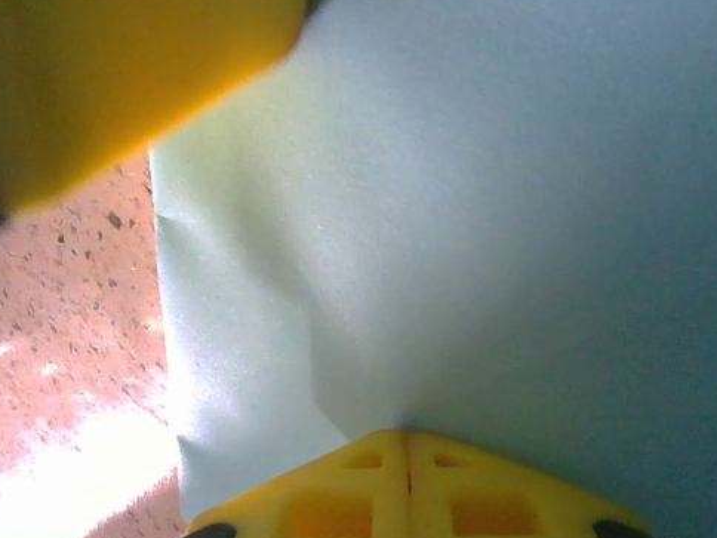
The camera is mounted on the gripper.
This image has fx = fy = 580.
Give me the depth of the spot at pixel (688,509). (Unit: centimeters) approximately 6.8 cm
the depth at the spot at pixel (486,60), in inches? approximately 2.4 in
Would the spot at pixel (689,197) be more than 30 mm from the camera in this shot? yes
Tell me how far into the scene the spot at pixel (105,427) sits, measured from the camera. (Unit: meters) approximately 0.158 m
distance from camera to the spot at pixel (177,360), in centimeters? approximately 12.2 cm
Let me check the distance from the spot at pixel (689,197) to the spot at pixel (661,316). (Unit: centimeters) approximately 1.4 cm
